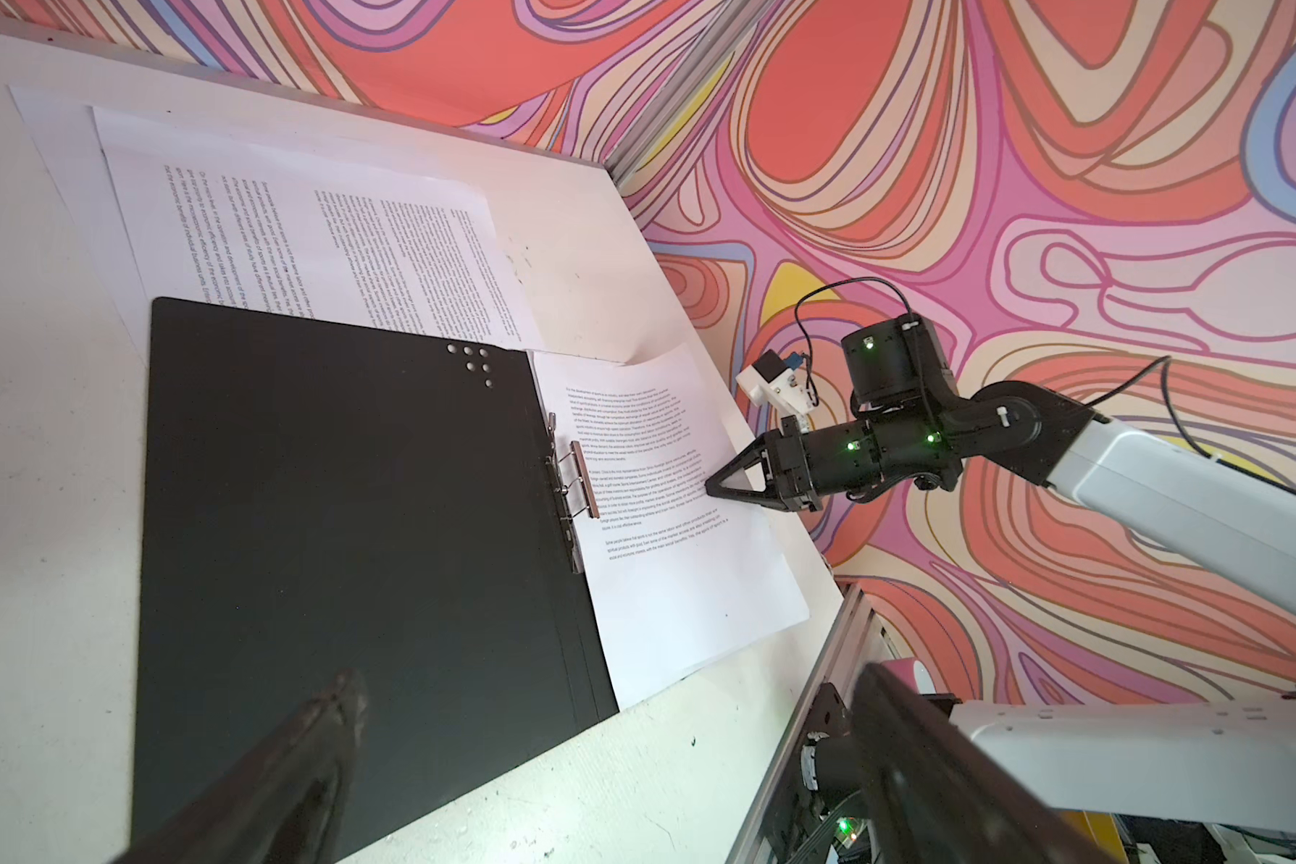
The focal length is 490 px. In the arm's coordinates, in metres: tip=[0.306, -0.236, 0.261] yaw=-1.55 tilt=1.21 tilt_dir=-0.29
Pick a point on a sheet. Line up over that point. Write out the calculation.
Sheet: pixel (690, 579)
Going straight down, the gripper lands at: (295, 767)
Offset right in the picture ≈ 0.311 m
Offset up in the picture ≈ 0.157 m
Picture right, in the arm's axes = (cos(yaw), sin(yaw)) = (cos(-1.55), sin(-1.55)) = (0.021, -1.000)
Picture up, in the arm's axes = (-sin(yaw), cos(yaw)) = (1.000, 0.021)
Move = offset right · picture right + offset up · picture up = 0.311 · (0.021, -1.000) + 0.157 · (1.000, 0.021) = (0.164, -0.308) m
Goal = tip + move = (0.306, -0.236) + (0.164, -0.308) = (0.470, -0.544) m
Distance to move = √(0.164² + (-0.308)²) = 0.349 m
Lined up before the move (within 0.02 m)? 0.349 ≥ 0.02, so no
